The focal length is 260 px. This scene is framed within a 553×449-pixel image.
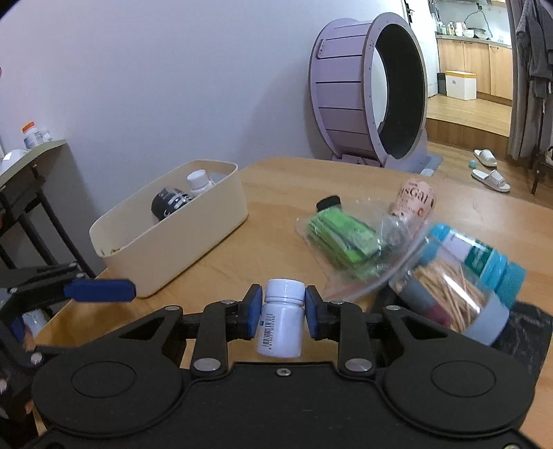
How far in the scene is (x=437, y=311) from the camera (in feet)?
0.42

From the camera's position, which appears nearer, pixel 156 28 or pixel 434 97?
pixel 156 28

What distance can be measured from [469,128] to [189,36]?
5.974 feet

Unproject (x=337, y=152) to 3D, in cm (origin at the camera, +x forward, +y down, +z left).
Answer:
(120.7, -37.4, -26.2)

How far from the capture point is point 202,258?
28.8cm

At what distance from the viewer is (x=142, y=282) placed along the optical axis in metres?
0.23

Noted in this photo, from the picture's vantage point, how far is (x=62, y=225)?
0.62 metres

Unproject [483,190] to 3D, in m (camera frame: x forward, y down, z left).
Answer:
(0.273, -0.053, -0.275)

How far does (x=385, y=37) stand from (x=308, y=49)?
467 mm

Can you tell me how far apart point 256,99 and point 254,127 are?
12.3cm

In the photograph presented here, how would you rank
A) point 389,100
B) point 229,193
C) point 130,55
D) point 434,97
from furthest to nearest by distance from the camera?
point 434,97 > point 389,100 > point 130,55 > point 229,193

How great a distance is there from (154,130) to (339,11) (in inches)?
47.84

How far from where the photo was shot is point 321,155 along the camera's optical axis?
1.35m

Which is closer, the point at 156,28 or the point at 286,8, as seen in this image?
the point at 156,28

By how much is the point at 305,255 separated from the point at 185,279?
13.2 cm

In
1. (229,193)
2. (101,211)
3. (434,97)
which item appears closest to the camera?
(229,193)

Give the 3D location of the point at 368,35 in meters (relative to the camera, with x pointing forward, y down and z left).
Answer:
(0.737, -0.739, -0.323)

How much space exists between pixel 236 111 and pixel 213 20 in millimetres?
399

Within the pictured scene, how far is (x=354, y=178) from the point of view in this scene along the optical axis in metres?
0.36

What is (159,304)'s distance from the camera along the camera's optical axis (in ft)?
0.79

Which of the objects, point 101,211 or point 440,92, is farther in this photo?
point 440,92

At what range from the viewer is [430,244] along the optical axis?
0.532 feet

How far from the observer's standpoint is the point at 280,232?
0.975 feet
